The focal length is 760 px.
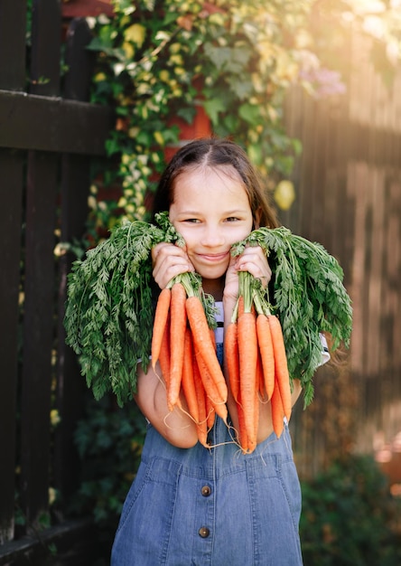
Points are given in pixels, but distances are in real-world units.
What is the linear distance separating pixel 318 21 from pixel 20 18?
1.98m

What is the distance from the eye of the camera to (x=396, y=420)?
583 centimetres

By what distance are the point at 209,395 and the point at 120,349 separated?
288 millimetres

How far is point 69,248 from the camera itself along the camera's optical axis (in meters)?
3.22

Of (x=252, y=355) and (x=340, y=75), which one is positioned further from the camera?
(x=340, y=75)

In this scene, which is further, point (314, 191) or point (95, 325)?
point (314, 191)

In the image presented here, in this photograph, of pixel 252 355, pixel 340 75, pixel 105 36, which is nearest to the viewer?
pixel 252 355

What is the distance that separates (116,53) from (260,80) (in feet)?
2.33

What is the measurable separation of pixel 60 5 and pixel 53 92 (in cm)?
36

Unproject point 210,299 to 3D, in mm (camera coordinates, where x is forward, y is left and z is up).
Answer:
(2242, -31, -49)

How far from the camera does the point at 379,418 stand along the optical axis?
18.5 ft

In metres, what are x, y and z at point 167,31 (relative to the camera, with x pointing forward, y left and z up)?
(3.36, 0.15, 1.11)

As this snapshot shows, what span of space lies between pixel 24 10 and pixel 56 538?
2106 millimetres

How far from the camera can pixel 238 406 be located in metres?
2.16

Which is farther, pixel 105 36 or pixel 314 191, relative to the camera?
pixel 314 191

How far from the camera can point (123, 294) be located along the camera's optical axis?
7.07ft

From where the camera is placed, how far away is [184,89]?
134 inches

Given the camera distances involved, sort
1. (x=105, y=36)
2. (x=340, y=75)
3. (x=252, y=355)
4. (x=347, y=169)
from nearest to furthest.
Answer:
(x=252, y=355) → (x=105, y=36) → (x=340, y=75) → (x=347, y=169)

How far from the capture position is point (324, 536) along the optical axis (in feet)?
15.0

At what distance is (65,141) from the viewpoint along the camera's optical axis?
314cm

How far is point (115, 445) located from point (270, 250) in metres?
1.48

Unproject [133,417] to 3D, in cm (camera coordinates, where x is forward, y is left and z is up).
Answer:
(336, 30, -59)

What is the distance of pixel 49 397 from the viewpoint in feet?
10.4
